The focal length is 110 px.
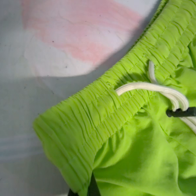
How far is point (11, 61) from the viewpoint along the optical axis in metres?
0.091

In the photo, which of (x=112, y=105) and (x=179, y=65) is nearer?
(x=112, y=105)

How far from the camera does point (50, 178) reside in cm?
8.9

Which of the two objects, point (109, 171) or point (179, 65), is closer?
point (109, 171)

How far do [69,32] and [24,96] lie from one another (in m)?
0.074

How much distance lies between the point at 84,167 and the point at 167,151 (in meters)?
0.091

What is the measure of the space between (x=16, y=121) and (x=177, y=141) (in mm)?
166

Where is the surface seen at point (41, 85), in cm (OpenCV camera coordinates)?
(-5.3, -1.1, 9.7)

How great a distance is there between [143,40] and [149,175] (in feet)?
0.429

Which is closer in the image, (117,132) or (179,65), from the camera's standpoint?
(117,132)

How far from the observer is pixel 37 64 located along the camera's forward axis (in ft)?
0.324

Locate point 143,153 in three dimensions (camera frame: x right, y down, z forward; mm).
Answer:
(43, 51, 111)

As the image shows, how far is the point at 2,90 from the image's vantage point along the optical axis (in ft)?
0.280

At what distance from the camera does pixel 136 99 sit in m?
0.117

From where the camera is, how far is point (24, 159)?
3.29 inches

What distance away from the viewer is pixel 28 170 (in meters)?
0.084

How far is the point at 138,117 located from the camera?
0.386 ft
